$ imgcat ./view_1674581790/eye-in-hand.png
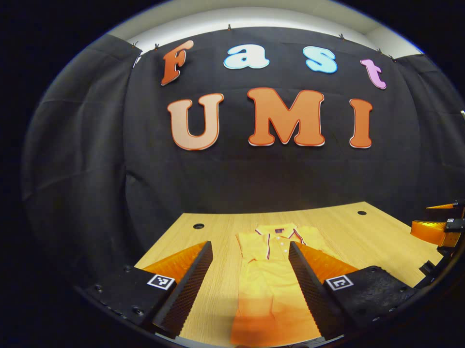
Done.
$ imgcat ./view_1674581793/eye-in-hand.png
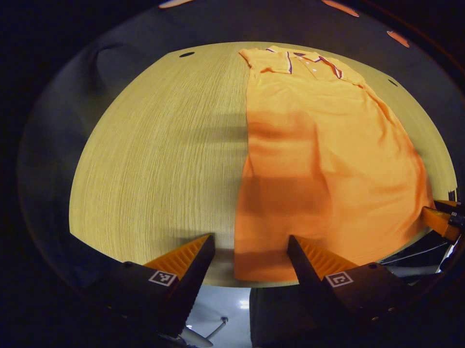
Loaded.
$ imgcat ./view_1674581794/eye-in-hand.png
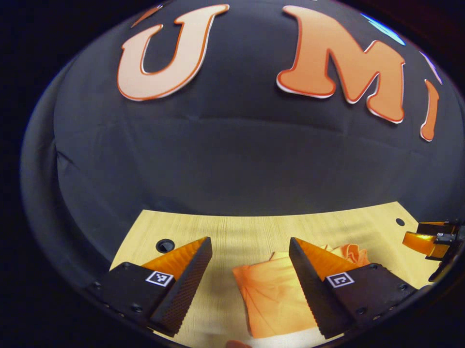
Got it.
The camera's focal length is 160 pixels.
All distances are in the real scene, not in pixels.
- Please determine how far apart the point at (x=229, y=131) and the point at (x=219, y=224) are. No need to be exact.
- It comes to 293 mm.
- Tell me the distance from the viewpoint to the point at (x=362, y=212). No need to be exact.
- About 401 mm.
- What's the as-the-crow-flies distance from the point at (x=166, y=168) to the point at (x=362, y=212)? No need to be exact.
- Roughly 662 mm in a straight line.
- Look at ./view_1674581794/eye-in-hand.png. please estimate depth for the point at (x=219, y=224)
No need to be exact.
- Somewhere near 427 mm.
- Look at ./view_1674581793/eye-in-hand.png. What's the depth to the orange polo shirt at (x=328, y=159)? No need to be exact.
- Maybe 155 mm.
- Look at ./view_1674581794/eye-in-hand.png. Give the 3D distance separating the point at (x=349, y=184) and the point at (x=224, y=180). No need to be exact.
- 370 mm
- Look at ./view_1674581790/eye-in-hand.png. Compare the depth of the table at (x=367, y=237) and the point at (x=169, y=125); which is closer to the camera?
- The table at (x=367, y=237) is the nearer one.
